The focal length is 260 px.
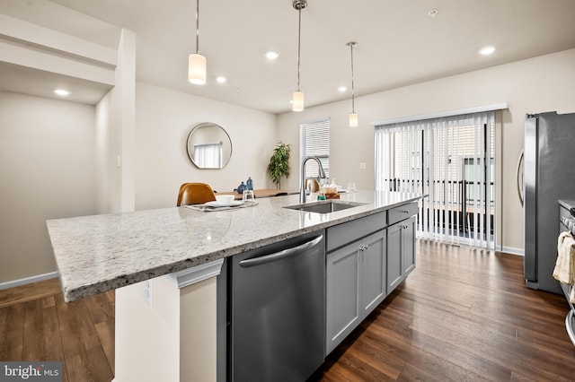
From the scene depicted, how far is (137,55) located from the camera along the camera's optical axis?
10.9 ft

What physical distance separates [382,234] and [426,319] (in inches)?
30.0

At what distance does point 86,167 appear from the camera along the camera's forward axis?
365 centimetres

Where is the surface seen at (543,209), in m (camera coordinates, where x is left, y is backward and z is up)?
(-2.43, -2.46, -0.18)

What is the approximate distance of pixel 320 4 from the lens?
2.38m

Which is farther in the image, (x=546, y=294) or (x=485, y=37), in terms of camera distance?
(x=485, y=37)

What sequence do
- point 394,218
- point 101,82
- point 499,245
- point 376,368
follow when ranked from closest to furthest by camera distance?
point 376,368
point 394,218
point 101,82
point 499,245

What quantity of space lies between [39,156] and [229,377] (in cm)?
388

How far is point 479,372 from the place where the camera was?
58.3 inches

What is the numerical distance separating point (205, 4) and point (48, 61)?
5.34 feet

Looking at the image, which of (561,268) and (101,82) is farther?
(101,82)

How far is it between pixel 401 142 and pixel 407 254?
2702 millimetres

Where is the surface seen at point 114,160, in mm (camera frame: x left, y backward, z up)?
(1887, -2820, 338)

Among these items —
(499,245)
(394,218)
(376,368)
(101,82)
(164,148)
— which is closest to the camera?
(376,368)

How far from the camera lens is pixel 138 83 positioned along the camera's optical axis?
419cm

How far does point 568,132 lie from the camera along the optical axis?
2326 mm

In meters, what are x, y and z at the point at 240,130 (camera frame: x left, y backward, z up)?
(1.05, -5.75, 1.35)

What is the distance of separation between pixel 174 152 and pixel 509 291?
4964 mm

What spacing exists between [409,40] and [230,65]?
7.66 ft

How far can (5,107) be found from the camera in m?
3.03

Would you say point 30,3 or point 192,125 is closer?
point 30,3

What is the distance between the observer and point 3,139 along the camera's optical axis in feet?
9.89

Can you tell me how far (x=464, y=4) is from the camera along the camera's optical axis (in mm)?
2373
